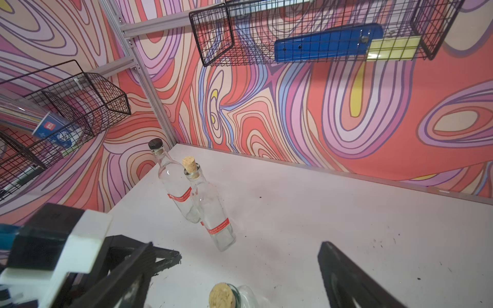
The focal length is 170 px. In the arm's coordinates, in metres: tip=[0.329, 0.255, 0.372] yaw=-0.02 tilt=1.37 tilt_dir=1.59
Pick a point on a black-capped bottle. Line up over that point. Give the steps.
Black-capped bottle: at (170, 183)
Going straight down, the gripper lands: below the picture
Gap right in the picture ≈ -0.204 m
Gap up in the picture ≈ 0.249 m
Picture right, in the arm's axes = (cos(yaw), sin(yaw)) = (cos(-0.02), sin(-0.02)) = (1.000, -0.020)
Picture up, in the arm's axes = (-sin(yaw), cos(yaw)) = (0.020, 1.000)
Move = gap right × picture right + gap up × picture up = -0.204 × (1.000, -0.020) + 0.249 × (0.020, 1.000) = (-0.199, 0.253) m
Goal = tip + move = (0.329, 0.255) + (-0.199, 0.253) = (0.130, 0.508) m
Distance to move = √((-0.199)² + 0.253²) = 0.322 m
Already lined up (within 0.02 m)? 0.322 ≥ 0.02, so no
